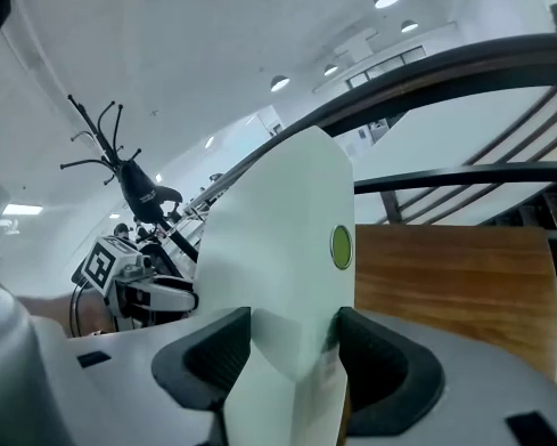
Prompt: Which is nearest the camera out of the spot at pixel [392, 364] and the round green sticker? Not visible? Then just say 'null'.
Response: the spot at pixel [392, 364]

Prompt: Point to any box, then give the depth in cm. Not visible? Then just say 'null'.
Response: [275, 229], 10.5 cm

